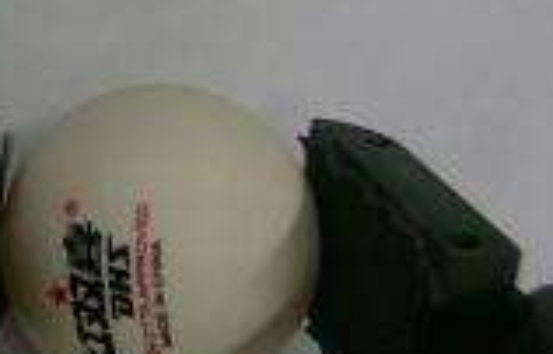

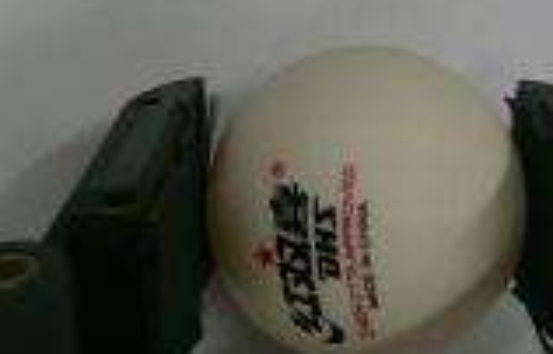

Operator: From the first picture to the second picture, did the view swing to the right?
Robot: No.
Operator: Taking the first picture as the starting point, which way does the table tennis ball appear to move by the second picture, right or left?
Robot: Right.
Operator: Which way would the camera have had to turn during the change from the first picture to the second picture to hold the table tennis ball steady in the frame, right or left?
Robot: Right.
